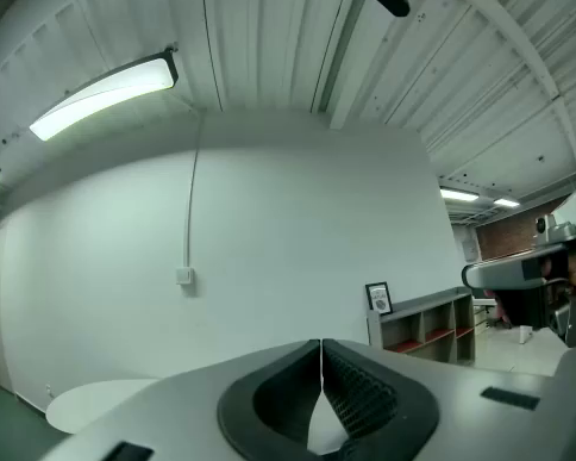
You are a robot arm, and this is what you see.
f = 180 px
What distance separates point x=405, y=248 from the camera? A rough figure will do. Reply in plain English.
The camera is 105 cm from point x=405, y=248.
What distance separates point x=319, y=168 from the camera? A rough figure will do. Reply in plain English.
The camera is 118 cm from point x=319, y=168.
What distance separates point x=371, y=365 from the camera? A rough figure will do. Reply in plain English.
The camera is 6 cm from point x=371, y=365.
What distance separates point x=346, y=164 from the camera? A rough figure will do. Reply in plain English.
The camera is 121 cm from point x=346, y=164.
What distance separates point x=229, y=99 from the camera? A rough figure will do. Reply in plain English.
The camera is 123 cm from point x=229, y=99.
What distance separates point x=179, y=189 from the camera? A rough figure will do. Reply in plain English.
The camera is 105 cm from point x=179, y=189.
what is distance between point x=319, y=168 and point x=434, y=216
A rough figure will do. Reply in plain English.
101 cm or so.
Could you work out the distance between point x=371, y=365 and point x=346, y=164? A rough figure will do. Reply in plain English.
I get 132 cm.
